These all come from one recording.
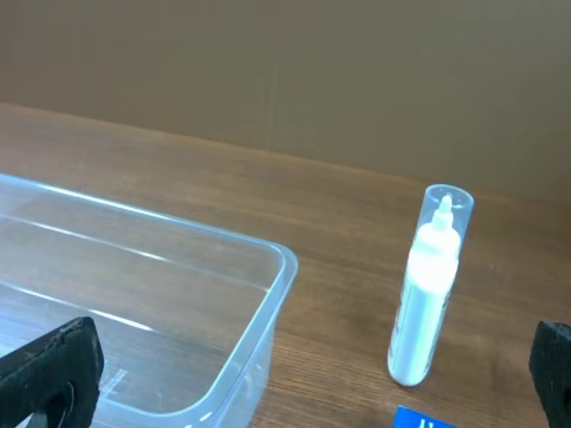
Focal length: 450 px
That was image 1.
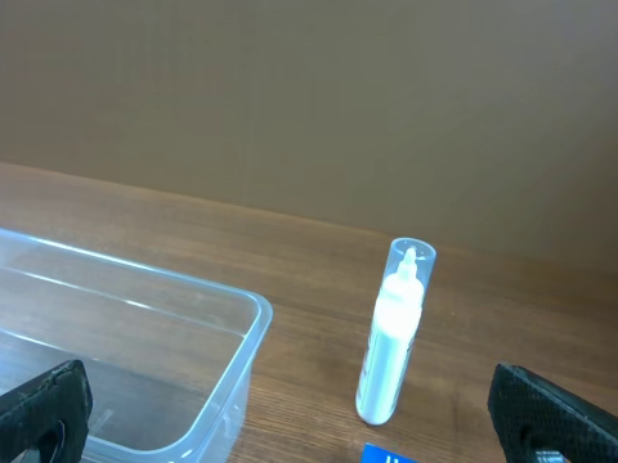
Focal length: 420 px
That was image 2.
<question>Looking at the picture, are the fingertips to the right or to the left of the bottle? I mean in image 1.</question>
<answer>Left.</answer>
